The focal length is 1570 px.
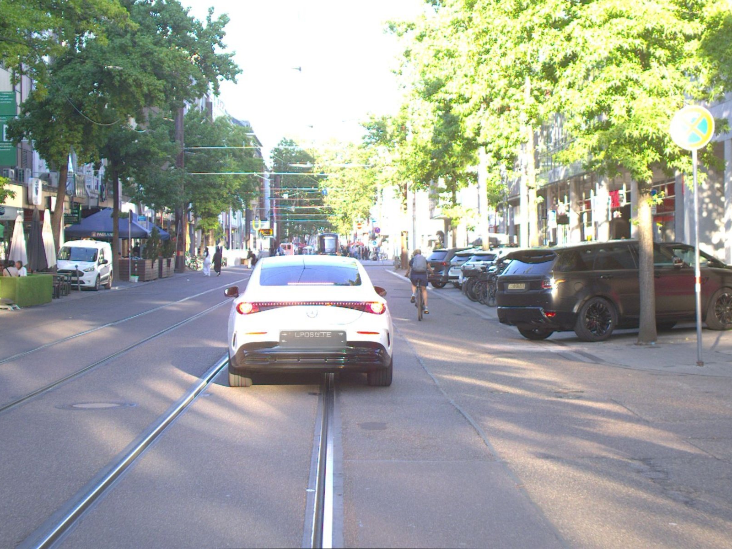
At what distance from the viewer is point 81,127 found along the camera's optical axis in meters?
53.5

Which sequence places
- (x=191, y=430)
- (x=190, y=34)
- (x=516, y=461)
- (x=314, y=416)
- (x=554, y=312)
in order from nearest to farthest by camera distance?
(x=516, y=461), (x=191, y=430), (x=314, y=416), (x=554, y=312), (x=190, y=34)

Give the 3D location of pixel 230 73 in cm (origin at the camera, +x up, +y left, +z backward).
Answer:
(720, 489, -5644)

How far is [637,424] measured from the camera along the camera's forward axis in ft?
45.5

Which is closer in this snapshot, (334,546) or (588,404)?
(334,546)

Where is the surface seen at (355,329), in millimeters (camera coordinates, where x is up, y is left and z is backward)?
(-567, 105, -16319)

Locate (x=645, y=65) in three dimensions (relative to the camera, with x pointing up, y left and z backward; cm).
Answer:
(338, -455, -2560)

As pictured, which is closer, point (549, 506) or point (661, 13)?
point (549, 506)

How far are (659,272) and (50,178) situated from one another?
39.8 m

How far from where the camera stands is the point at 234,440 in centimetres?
1264

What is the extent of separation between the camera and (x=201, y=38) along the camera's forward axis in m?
55.3

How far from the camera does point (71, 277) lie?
181 ft

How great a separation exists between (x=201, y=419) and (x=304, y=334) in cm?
230

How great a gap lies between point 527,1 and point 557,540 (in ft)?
61.8

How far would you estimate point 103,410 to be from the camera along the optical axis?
15.0 meters

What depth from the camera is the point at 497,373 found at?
20.0 meters

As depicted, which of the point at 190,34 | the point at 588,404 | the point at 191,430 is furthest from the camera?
the point at 190,34

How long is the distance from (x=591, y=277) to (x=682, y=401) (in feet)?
36.0

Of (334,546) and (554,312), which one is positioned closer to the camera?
(334,546)

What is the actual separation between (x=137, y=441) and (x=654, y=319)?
50.6 feet

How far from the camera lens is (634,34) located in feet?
82.6

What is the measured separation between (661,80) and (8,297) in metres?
20.1

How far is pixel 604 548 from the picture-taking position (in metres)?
8.22
